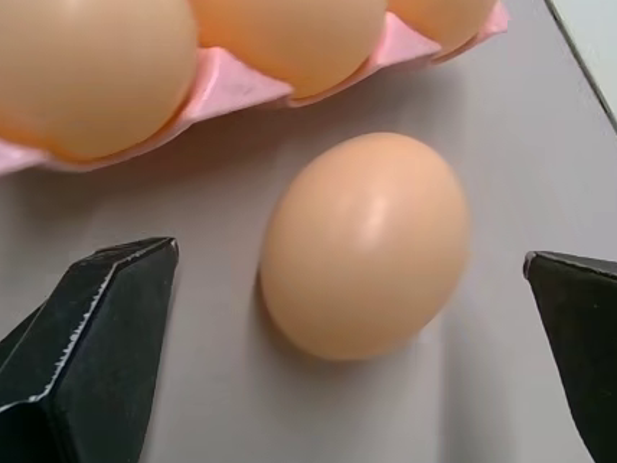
**Which sits closer to the camera, the spot at 381,36 or the spot at 366,238, in this frame?**
The spot at 366,238 is nearer.

**How far away does the spot at 339,69 sit from the point where this was shot?**
I'd estimate 11.0 cm.

**Who is nearer to the camera, the spot at 137,446 or the spot at 241,431?**
The spot at 137,446, it seems.

